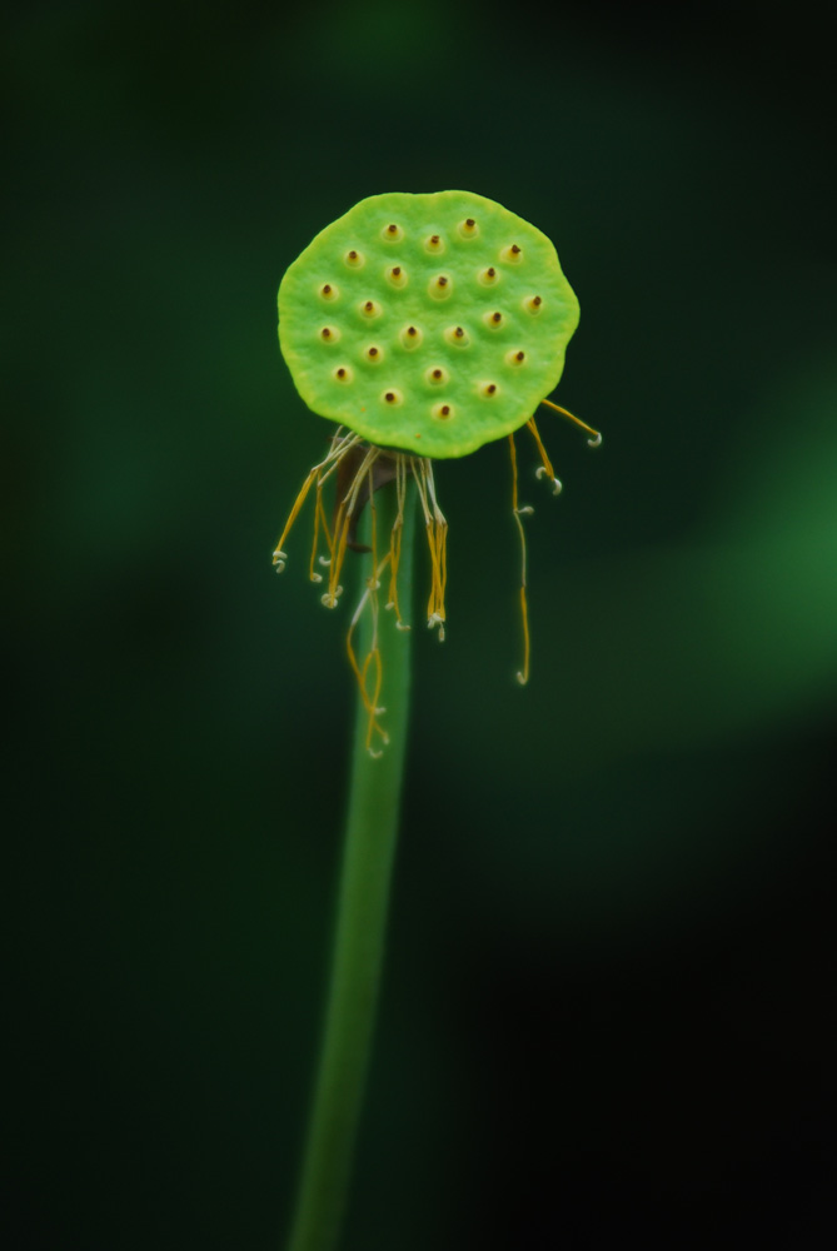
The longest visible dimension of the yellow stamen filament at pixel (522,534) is 2.4 inches.
